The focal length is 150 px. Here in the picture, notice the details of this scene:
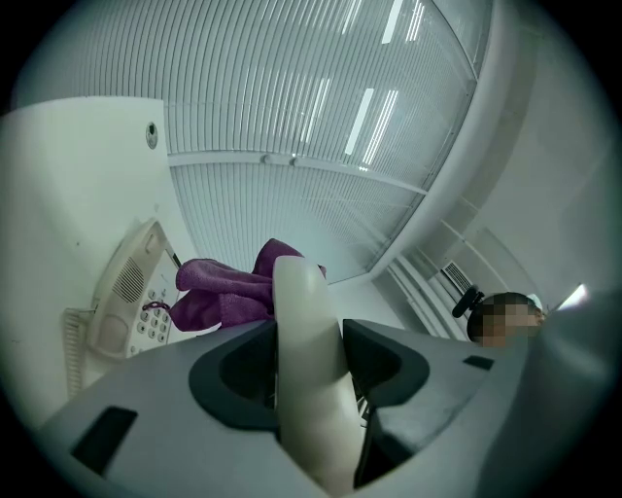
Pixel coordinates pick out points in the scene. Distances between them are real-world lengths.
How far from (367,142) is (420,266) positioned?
73.93 inches

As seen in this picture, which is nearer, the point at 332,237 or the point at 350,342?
the point at 350,342

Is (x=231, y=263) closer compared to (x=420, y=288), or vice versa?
(x=231, y=263)

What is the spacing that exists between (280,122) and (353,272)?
142.5 centimetres

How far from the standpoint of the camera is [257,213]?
1.992 feet

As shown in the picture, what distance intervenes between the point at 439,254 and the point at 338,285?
58.42 inches

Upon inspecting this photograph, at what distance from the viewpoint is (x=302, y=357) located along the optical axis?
0.254 feet

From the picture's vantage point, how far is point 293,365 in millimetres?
74

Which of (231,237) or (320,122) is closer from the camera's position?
(320,122)

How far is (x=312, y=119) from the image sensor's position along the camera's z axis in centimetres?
41.7

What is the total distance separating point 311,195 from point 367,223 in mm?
534

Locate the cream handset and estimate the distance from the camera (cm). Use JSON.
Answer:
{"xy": [303, 312], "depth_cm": 9.5}

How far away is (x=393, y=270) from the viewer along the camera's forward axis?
174.9 cm

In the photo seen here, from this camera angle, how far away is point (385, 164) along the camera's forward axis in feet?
2.257

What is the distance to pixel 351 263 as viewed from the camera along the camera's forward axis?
52.65 inches

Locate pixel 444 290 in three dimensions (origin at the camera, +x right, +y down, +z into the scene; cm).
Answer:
(142.1, 45.4, 124.9)

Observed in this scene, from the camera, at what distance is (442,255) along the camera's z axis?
5.255 feet

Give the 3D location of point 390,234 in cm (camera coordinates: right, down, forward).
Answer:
(72.4, -13.0, 129.3)
